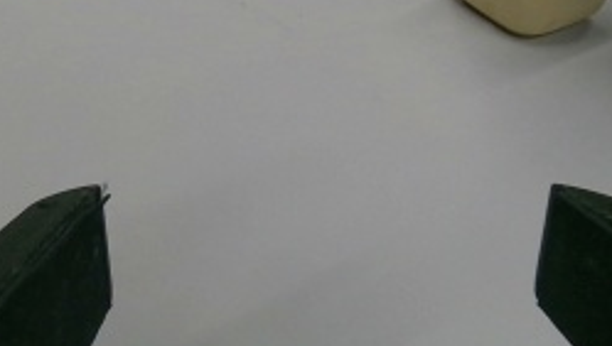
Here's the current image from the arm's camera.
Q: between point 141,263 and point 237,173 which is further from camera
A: Point 237,173, it's more distant.
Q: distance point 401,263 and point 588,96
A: Roughly 6.7 inches.
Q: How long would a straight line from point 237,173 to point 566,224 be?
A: It comes to 7.0 inches.
